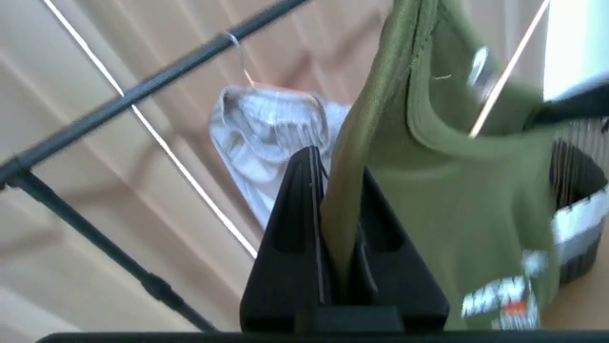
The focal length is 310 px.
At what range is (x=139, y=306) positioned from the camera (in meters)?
0.770

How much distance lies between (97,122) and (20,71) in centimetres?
14.8

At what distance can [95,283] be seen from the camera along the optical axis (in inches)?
26.89

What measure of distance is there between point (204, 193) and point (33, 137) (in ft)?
1.040

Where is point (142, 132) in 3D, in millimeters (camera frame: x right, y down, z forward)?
(-291, -69, 573)

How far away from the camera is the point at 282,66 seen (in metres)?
0.625

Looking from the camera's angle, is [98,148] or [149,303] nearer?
[98,148]

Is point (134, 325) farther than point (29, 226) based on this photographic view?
Yes

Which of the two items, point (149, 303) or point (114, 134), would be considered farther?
point (149, 303)

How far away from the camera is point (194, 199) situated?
71.1 cm

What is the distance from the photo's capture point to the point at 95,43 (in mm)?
475

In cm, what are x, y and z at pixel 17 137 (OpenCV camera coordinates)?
(-43.5, -5.0, 47.8)

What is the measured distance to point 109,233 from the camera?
62.8 centimetres

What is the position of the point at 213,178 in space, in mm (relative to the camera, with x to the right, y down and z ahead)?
(-196, 18, 706)

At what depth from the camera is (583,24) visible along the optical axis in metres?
1.007

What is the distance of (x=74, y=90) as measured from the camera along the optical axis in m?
0.486

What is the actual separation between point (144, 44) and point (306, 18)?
300 mm

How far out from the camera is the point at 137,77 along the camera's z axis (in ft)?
1.721

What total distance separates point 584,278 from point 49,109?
1.502 meters

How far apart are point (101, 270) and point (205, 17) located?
579 mm

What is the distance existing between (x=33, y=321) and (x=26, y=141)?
1.248 ft
